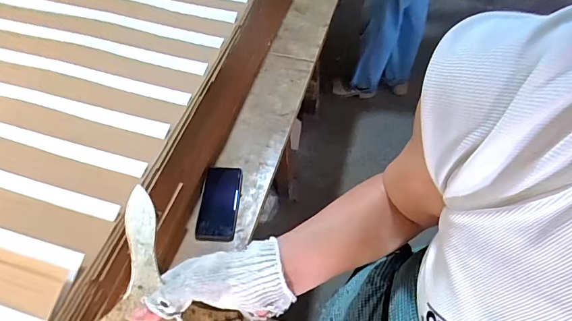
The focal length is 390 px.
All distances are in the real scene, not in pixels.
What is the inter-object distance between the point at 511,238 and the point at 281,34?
1.012 meters

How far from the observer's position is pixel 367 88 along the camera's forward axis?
1.959 m

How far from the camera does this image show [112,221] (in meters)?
0.595

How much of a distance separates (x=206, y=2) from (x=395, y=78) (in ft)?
3.999

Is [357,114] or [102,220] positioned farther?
[357,114]

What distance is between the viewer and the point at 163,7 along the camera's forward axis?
3.007 feet

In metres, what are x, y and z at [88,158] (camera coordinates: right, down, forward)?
(-0.332, -0.003, 0.655)

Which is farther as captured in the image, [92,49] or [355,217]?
[92,49]

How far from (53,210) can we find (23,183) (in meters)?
0.071

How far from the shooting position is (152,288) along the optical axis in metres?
0.358

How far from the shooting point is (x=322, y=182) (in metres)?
1.591

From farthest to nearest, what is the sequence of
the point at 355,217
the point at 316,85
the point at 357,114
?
1. the point at 357,114
2. the point at 316,85
3. the point at 355,217

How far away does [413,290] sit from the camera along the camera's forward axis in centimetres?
41.3

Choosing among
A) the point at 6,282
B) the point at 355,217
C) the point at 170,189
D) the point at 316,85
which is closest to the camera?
the point at 355,217

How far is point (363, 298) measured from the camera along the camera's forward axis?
1.618ft

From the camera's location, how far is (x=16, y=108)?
0.712 meters

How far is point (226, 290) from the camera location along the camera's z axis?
34.4cm

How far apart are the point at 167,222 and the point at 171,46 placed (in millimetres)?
390

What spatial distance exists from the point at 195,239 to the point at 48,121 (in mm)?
338

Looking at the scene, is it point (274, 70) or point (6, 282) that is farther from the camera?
point (274, 70)

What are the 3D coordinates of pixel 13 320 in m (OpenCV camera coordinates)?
(-0.353, 0.207, 0.506)

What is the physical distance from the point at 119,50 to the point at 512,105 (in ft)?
2.570

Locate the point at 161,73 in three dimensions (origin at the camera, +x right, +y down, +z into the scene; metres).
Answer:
(-0.252, -0.177, 0.790)
